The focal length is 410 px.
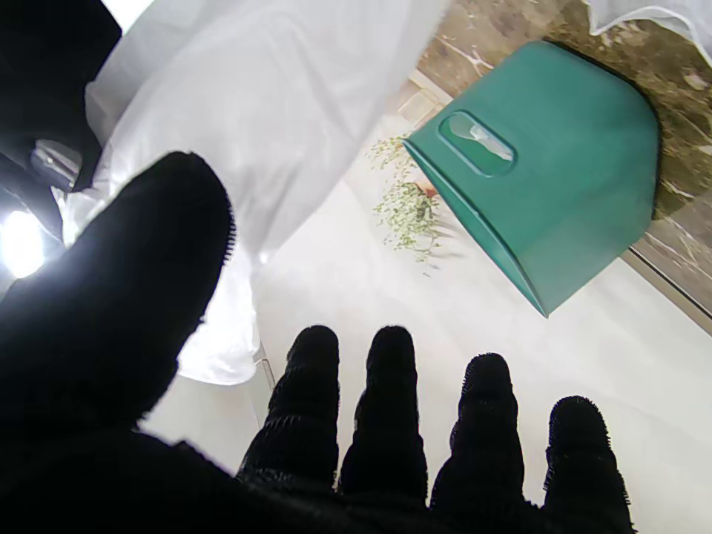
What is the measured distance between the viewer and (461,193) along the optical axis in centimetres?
30.0

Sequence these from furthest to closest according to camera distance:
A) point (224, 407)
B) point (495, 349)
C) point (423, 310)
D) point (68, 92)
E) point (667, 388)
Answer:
point (224, 407) → point (423, 310) → point (495, 349) → point (667, 388) → point (68, 92)

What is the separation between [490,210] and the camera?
0.29 meters

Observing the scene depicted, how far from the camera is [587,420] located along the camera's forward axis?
0.12 metres

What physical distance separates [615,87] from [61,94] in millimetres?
330

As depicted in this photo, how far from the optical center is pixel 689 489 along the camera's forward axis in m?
0.47

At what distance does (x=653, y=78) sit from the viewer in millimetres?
267

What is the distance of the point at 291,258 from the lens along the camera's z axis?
921mm

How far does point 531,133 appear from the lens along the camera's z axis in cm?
29.9

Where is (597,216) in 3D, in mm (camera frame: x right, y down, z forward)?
(200, -41, 333)

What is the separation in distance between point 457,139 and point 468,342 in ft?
1.38

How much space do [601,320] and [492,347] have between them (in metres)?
0.16

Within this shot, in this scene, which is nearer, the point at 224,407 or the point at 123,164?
the point at 123,164

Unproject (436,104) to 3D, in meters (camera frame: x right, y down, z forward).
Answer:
(0.164, -0.330, 0.825)

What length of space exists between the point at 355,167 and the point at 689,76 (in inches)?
27.91

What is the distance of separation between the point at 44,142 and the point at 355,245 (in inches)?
28.94

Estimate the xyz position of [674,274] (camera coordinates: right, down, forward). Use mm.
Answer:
(366, 9, 458)

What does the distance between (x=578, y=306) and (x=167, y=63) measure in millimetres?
630

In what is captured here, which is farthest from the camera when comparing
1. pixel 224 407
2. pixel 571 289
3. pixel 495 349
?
pixel 224 407

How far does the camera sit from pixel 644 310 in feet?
1.83

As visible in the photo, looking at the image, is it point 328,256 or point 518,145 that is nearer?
point 518,145

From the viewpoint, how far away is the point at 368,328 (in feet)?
2.49

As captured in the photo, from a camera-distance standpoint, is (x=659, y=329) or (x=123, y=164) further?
(x=659, y=329)
